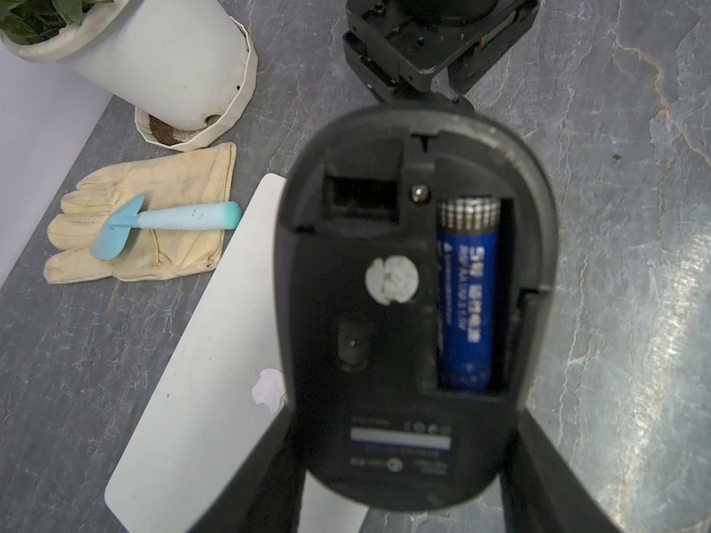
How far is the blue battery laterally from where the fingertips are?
right 1.4 cm
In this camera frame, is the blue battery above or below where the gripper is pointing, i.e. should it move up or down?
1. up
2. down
1. up
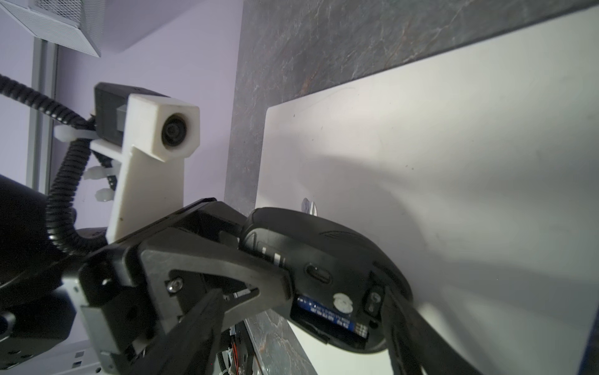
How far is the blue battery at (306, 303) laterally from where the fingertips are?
right 0.2 cm
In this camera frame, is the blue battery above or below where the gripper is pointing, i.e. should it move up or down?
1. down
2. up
1. down
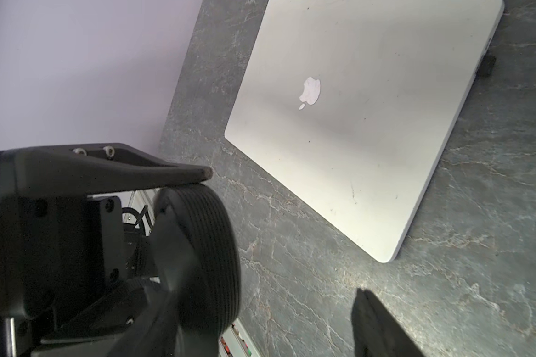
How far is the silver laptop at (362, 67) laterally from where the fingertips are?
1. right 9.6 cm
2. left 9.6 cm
1. right 9.6 cm
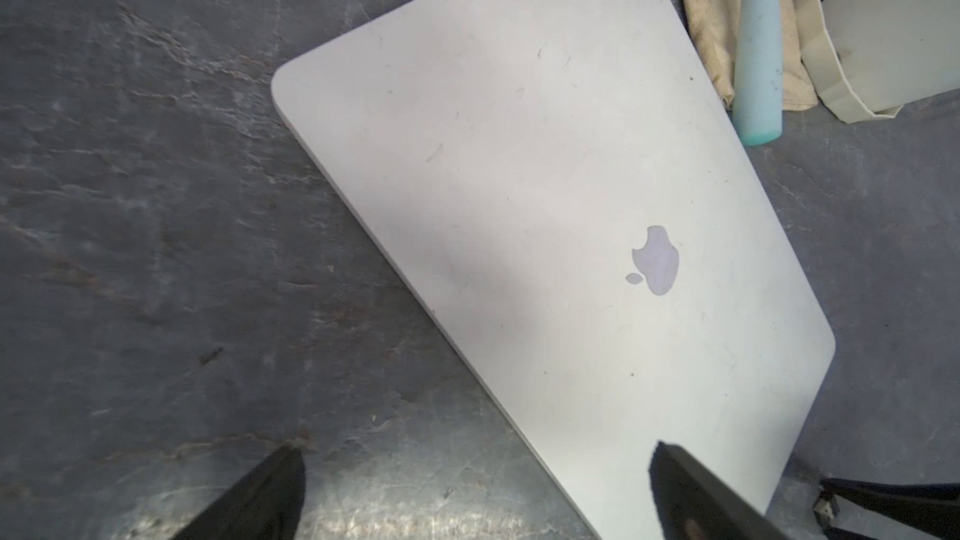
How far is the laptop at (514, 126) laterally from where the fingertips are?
right 1.9 cm
